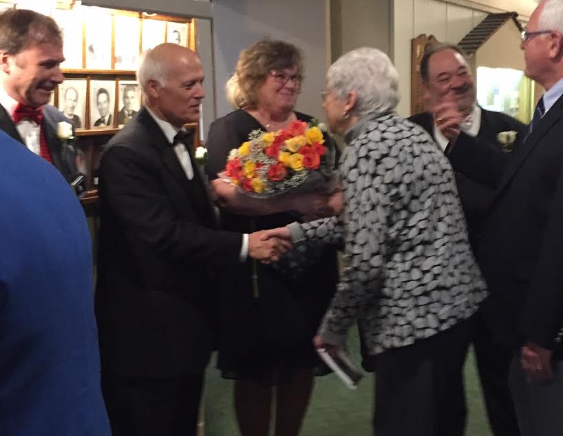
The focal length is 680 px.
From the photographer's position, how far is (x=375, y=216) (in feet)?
6.60

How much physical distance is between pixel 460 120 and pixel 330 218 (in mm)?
625

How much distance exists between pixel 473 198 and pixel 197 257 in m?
1.10

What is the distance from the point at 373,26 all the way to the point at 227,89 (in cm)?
375

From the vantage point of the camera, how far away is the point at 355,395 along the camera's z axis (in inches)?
154

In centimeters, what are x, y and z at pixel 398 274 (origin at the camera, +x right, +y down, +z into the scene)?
(36, 17, 208)

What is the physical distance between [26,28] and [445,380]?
1775mm

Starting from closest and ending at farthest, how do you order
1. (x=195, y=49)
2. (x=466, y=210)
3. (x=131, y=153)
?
(x=131, y=153) → (x=466, y=210) → (x=195, y=49)

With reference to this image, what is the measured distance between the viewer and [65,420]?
999mm

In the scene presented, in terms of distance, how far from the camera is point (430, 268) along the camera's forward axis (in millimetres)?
2072

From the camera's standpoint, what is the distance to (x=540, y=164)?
191cm

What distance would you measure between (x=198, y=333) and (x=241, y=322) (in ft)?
1.40

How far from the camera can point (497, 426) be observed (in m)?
2.85

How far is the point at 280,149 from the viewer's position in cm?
235

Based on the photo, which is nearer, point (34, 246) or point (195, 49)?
point (34, 246)

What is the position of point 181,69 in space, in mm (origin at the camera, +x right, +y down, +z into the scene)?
(-340, -505, 2314)

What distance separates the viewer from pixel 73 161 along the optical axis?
8.20 feet

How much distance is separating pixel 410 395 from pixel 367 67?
106 cm

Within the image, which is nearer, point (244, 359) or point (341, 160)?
point (341, 160)

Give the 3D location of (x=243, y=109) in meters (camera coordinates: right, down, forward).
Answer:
(-0.16, -0.45, 2.85)

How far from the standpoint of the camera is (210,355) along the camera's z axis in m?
2.42

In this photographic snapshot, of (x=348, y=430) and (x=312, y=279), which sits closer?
(x=312, y=279)

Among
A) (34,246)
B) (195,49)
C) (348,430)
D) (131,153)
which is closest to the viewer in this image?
(34,246)
